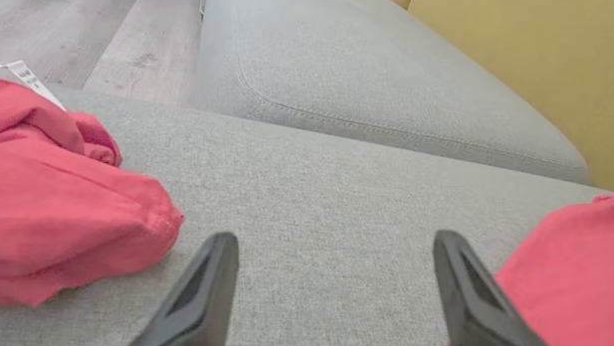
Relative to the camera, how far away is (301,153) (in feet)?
1.207

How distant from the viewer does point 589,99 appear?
80.6 centimetres

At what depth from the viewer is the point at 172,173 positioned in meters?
0.290

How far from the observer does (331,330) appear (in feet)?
0.690

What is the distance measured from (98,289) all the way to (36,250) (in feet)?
0.129

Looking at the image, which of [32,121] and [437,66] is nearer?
[32,121]

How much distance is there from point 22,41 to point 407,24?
1044 millimetres

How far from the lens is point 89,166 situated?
204 millimetres

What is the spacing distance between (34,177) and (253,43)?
1.857 feet

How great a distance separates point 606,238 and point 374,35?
2.024 feet

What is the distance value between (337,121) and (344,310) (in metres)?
0.386

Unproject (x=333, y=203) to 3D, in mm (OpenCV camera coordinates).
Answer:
(17, 19, 304)

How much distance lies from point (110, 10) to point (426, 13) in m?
1.125

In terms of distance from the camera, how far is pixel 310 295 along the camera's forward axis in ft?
0.742

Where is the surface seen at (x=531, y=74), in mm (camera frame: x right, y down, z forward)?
(444, -194, 961)

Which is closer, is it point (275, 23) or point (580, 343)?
point (580, 343)

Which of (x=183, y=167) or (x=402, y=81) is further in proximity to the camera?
(x=402, y=81)

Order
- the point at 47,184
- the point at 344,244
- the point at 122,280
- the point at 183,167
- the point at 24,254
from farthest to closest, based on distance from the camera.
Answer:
the point at 183,167
the point at 344,244
the point at 122,280
the point at 47,184
the point at 24,254

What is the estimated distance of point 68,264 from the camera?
0.609ft

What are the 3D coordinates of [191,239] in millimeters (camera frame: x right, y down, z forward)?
(-56, 33, 240)

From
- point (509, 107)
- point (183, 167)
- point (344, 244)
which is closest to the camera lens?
point (344, 244)

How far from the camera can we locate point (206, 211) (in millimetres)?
264

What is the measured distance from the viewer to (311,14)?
888 millimetres
